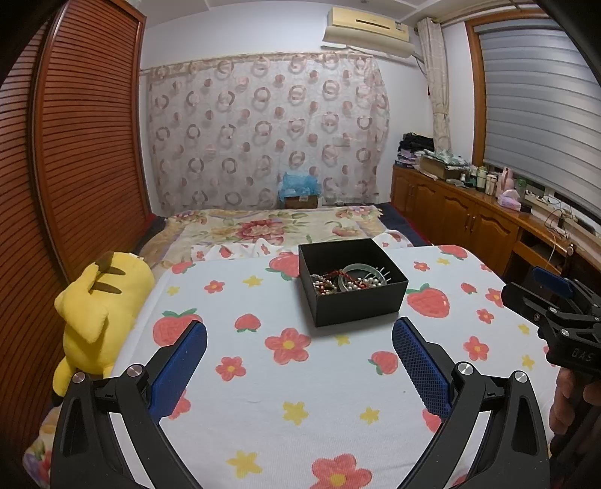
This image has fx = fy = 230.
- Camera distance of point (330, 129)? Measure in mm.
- 1924 millimeters
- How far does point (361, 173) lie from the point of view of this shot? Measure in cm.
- 212.7 centimeters
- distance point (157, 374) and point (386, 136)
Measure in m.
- 2.459 meters
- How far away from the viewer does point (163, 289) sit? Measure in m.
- 0.359 meters
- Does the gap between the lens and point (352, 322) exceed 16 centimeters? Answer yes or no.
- yes
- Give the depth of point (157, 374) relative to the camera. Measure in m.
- 0.063 meters
